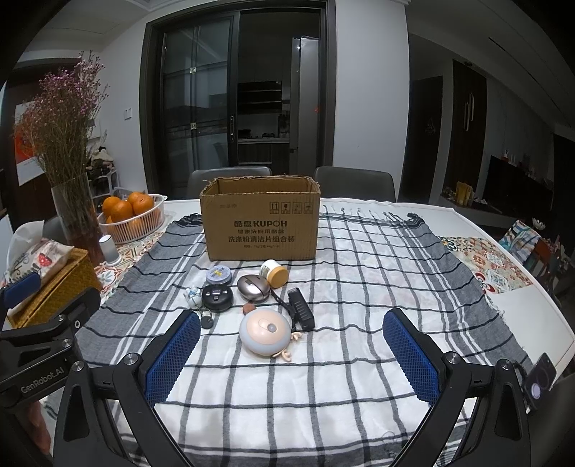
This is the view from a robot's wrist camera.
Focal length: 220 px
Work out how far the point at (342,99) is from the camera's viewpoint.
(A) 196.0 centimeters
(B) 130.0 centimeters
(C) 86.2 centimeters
(B) 130.0 centimeters
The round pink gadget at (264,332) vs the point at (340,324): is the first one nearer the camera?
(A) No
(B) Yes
(B) Yes
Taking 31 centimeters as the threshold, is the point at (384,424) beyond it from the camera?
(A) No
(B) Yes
(A) No
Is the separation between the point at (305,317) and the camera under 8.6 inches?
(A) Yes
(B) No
(B) No
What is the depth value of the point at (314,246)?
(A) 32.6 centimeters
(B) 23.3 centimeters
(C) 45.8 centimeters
(C) 45.8 centimeters
